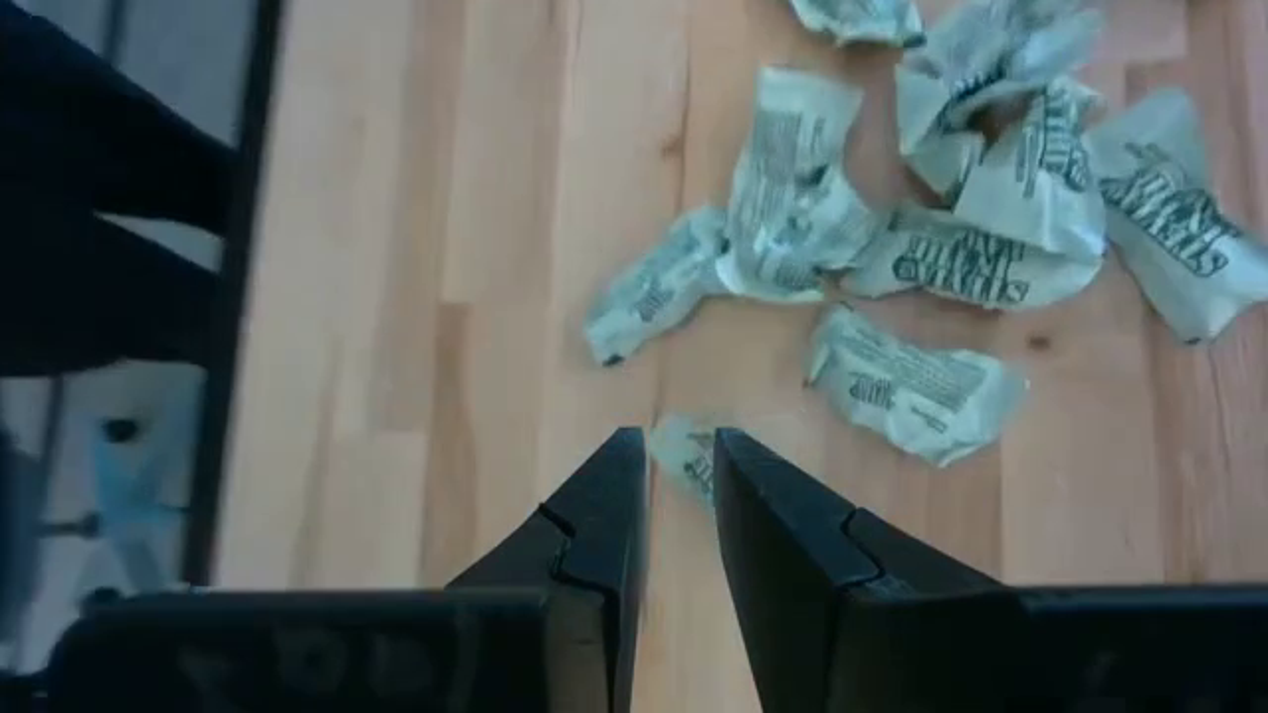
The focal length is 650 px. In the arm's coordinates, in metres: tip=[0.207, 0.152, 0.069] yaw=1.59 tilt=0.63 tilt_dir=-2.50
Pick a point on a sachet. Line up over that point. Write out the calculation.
Sachet: at (688, 456)
Going straight down, the gripper lands at: (782, 456)
Gap right in the image ≈ -0.026 m
Gap up in the image ≈ -0.001 m
Image right, in the arm's axes = (cos(yaw), sin(yaw)) = (cos(1.59), sin(1.59)) = (-0.019, 1.000)
Image up, in the arm's axes = (-sin(yaw), cos(yaw)) = (-1.000, -0.019)
Move = gap right * image right + gap up * image up = -0.026 * (-0.019, 1.000) + (-0.001) * (-1.000, -0.019) = (0.001, -0.026) m
Goal = tip + move = (0.207, 0.152) + (0.001, -0.026) = (0.208, 0.126) m
Length of the move = sqrt(0.001^2 + (-0.026)^2) = 0.026 m
Already lined up (within 0.02 m)? 0.026 >= 0.02, so no
